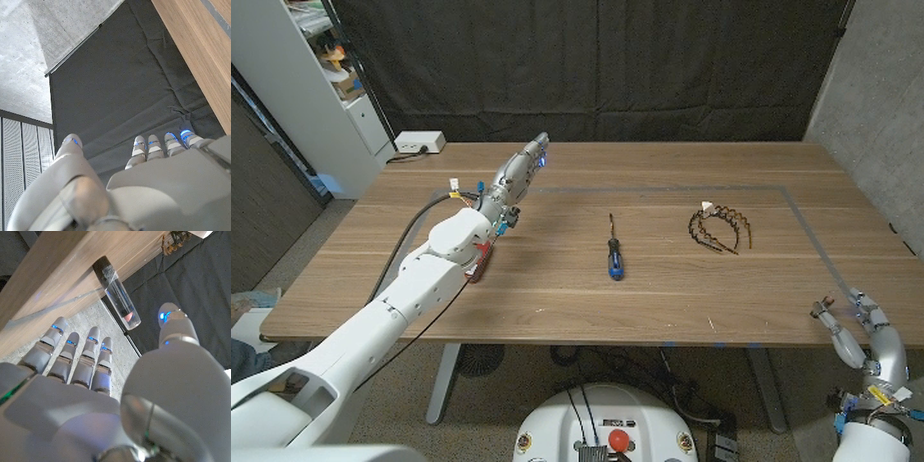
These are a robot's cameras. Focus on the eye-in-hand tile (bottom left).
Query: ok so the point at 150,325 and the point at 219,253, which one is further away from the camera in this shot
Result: point at 150,325
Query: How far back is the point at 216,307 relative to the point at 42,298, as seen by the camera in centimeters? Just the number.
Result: 72.6
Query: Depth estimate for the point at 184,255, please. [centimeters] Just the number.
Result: 75.7
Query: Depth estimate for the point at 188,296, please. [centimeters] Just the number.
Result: 85.6
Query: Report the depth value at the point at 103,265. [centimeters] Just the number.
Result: 14.7
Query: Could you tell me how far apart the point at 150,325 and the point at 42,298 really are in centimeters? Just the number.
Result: 91.4
